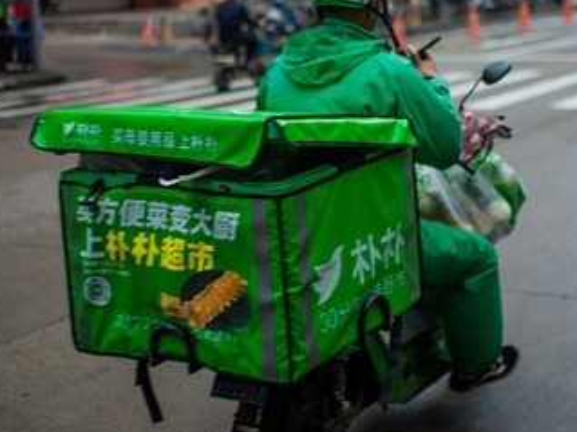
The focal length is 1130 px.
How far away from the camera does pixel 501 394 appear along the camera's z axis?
4852 millimetres

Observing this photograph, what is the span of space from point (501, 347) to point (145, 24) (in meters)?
27.8

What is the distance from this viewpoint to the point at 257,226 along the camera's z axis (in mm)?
3032

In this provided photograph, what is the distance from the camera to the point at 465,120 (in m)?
4.30

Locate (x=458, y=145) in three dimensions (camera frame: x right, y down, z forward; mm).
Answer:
(567, -235, 3761)

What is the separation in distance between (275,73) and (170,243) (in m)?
1.04

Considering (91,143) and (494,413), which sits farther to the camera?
(494,413)

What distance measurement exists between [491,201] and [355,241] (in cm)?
126

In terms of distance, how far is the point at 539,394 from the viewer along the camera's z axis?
4823 mm

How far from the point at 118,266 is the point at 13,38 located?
64.7 ft

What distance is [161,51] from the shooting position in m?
27.5

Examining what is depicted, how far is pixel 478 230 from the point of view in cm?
436

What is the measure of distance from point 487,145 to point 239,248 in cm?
155

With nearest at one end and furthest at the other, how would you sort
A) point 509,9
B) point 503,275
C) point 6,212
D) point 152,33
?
point 503,275, point 6,212, point 152,33, point 509,9

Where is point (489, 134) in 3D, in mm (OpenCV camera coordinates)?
(761, -309, 4276)

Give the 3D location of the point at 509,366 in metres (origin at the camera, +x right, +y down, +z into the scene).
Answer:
(0.93, 0.63, 4.78)

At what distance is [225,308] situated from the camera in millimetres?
3174

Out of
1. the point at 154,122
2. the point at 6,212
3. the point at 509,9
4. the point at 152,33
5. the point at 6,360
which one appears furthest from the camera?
the point at 509,9

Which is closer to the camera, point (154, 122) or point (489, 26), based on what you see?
point (154, 122)

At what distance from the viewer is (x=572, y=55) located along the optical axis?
23.0 metres

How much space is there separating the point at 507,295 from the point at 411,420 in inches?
75.4

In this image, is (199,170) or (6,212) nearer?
(199,170)

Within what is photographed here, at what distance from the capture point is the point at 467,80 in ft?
60.2
